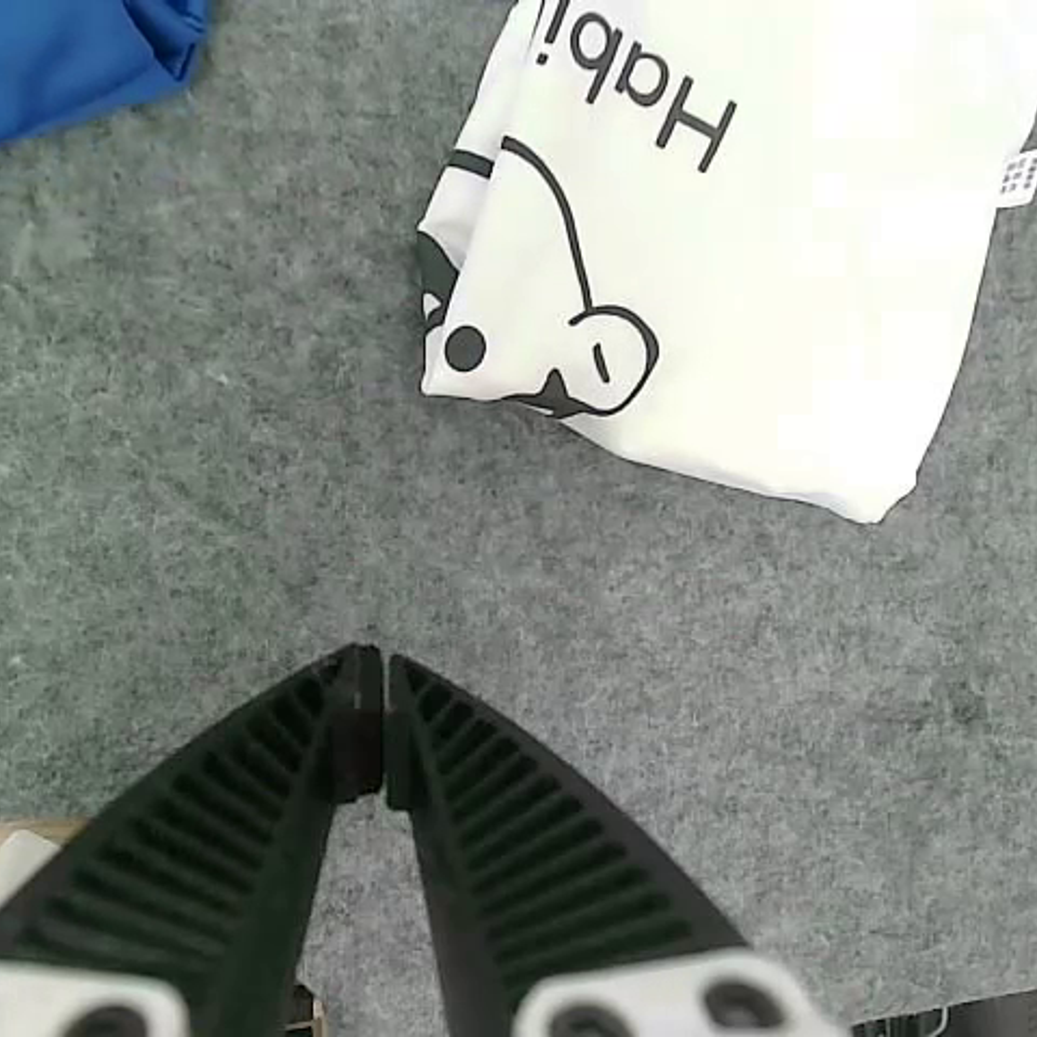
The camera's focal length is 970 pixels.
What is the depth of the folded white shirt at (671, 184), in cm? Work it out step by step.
Physical size ≈ 14.1 cm
Endpoints: (462, 128), (983, 269)
Size in the image = sqrt((983 - 462)^2 + (269 - 128)^2) = 540 px
Depth = focal length * physical size / size in the image = 970 * 14.1 / 540 = 25.3 cm
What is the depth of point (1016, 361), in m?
0.302
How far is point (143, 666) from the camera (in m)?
0.250
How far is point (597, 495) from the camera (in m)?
0.274
